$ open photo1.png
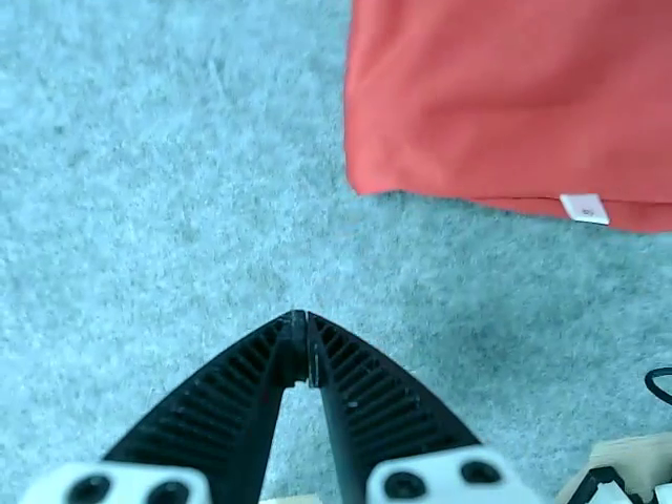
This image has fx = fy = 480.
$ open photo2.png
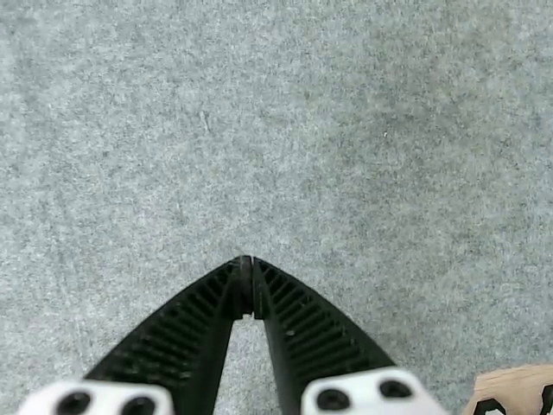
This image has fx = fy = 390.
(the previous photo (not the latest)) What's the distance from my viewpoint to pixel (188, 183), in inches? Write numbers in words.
Nine inches.
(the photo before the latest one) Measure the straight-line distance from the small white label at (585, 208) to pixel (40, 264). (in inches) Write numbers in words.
Ten inches.
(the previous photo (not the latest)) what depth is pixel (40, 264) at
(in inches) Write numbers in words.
Nine inches.
